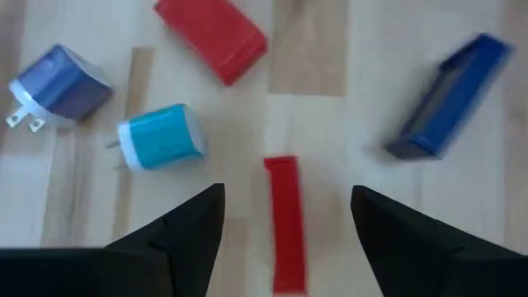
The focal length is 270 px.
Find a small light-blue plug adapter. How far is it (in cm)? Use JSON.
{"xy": [157, 135], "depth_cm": 13.0}
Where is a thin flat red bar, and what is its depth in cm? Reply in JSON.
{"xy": [284, 219], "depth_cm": 11.8}
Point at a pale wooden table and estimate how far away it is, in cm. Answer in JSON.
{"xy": [313, 74], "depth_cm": 15.7}
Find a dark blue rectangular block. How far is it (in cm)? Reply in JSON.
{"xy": [450, 94], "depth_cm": 11.7}
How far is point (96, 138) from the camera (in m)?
0.162
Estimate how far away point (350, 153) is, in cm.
15.2
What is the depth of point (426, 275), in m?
0.065
